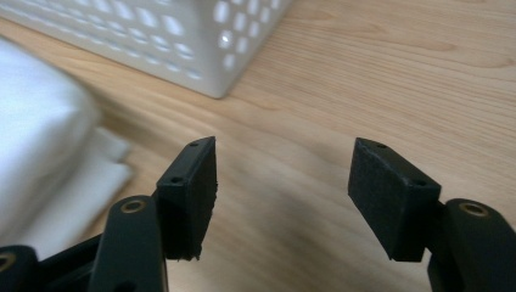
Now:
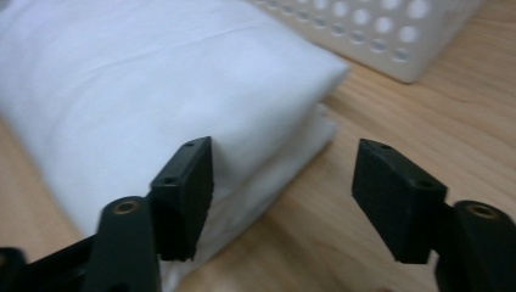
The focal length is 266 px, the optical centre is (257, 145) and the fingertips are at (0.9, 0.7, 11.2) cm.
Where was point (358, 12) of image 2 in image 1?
[133, 32]
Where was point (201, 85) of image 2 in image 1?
out of view
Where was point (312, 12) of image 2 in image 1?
[99, 33]
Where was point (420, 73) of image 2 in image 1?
[230, 85]
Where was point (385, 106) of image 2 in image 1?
[194, 129]
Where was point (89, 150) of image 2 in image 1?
out of view
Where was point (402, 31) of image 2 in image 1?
[177, 48]
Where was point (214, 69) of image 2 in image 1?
out of view
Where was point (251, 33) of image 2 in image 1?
out of view
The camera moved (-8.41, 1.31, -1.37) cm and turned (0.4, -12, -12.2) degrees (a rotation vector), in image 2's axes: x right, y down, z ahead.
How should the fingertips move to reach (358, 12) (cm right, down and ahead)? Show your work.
Match in image 1: (133, 32)
Lens distortion: small
Corrected for the turn = (133, 32) rotated by (-0.4, 12, 12.2) degrees = (220, 25)
Shift in x = 220 - 358 = -138 px
Pixels from centre = 220 - 257 = -37 px
Depth = (focal length × move right - pixels from centre × move ahead) / shift = (266 × (-8.41) - (-37) × (-1.37)) / (-138) = (-2237.06 - 50.69) / (-138) = -2287.75 / (-138) = 16.6 cm
Right of the camera = (x - centre x) × depth / focal length = (358 - 257) × 16.6 / 266 = 6.3 cm
Down from the camera = (y - centre y) × depth / focal length = (12 - 145) × 16.6 / 266 = -8.3 cm
From the fingertips = (right, down, depth) - fingertips = (6.3, -8.3, 16.6) - (0.9, 0.7, 11.2) = (5.4, -9.0, 5.4) cm
If I closed now, would that point be between the fingertips? no
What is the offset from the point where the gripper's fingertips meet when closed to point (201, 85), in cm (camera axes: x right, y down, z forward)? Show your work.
Match in image 1: out of view, so can't triangulate
Depth ≈ 11.8 cm
Right of the camera = (x - centre x) × depth / focal length = (201 - 257) × 11.8 / 266 = -2.5 cm
Down from the camera = (y - centre y) × depth / focal length = (85 - 145) × 11.8 / 266 = -2.7 cm
From the fingertips = (right, down, depth) - fingertips = (-2.5, -2.7, 11.8) - (0.9, 0.7, 11.2) = (-3.4, -3.4, 0.6) cm
If I closed now, would that point be between the fingertips? no
